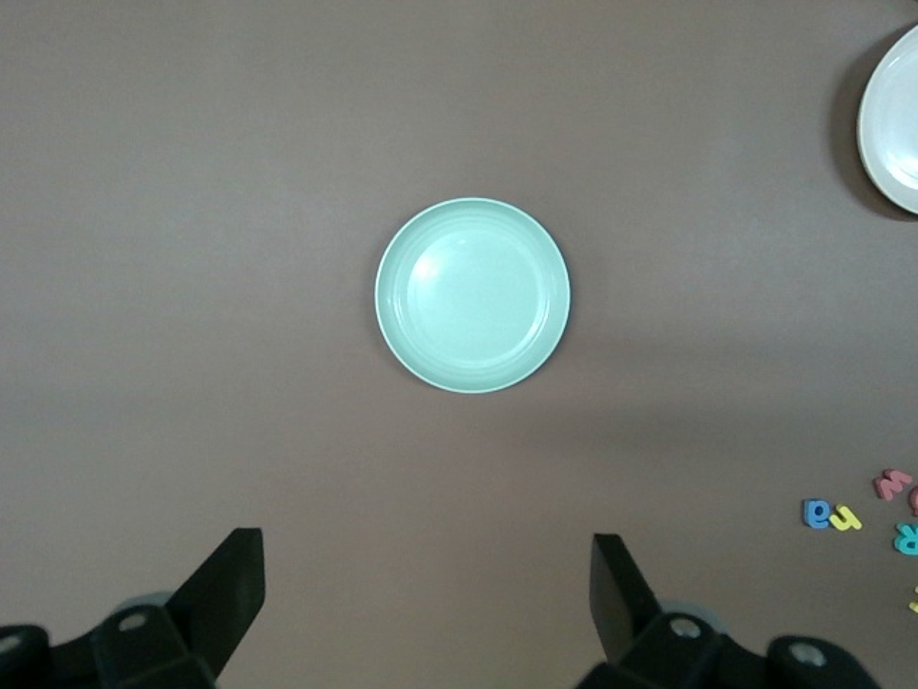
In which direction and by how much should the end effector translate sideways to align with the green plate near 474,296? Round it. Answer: right: 2 centimetres
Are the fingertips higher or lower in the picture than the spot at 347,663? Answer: higher
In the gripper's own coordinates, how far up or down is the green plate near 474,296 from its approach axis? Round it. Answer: up: 8 centimetres
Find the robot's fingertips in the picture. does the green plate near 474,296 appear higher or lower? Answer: higher
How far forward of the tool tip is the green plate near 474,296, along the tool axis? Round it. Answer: 44 centimetres
